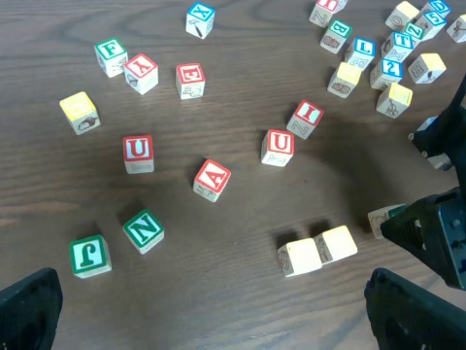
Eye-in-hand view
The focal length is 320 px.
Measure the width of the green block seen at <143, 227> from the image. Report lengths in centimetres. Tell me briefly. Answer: 3.0 centimetres or so.
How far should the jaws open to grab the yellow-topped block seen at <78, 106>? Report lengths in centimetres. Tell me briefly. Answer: About 3.0 centimetres across.
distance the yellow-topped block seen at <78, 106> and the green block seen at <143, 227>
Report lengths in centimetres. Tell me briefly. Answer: 15.6 centimetres
